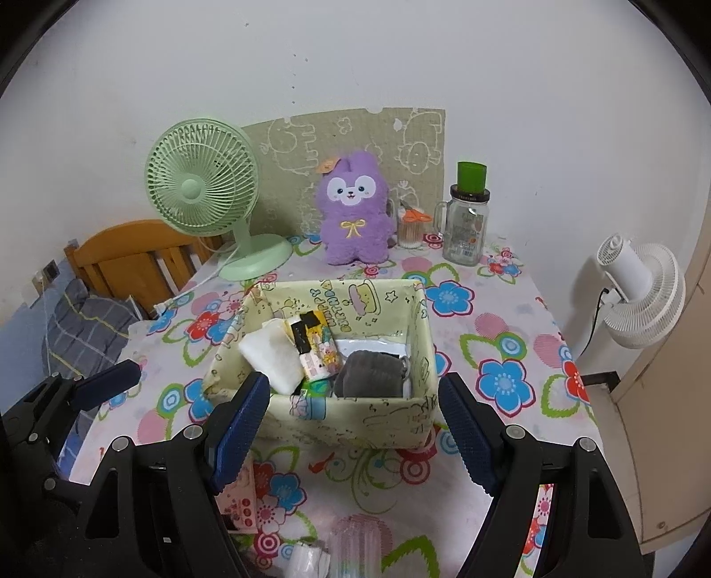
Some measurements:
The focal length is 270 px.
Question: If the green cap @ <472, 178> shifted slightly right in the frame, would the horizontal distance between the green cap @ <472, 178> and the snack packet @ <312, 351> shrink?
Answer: No.

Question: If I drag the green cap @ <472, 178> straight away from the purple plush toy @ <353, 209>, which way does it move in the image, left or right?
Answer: Right.

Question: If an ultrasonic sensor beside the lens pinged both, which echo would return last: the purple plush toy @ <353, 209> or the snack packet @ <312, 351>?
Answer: The purple plush toy.

